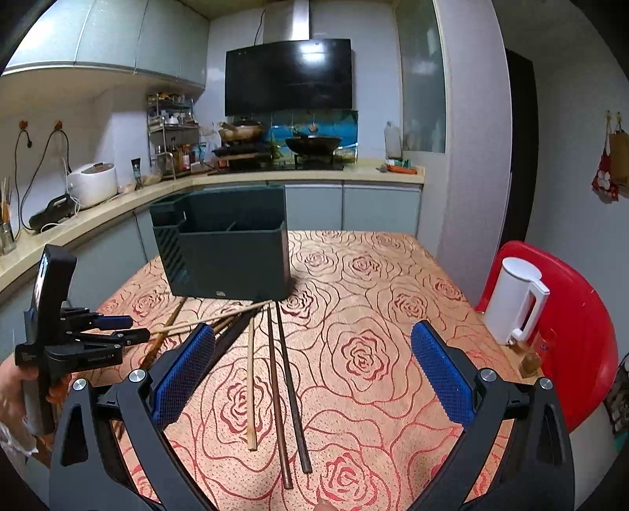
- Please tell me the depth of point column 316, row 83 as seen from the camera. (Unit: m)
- 1.224 m
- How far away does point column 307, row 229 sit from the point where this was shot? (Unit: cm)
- 120.2 cm
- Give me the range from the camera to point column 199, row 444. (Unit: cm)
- 15.3 cm
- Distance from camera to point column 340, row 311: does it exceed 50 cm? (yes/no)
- no
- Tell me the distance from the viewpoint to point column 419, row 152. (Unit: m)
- 1.074 m
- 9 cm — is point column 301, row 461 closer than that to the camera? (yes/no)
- no
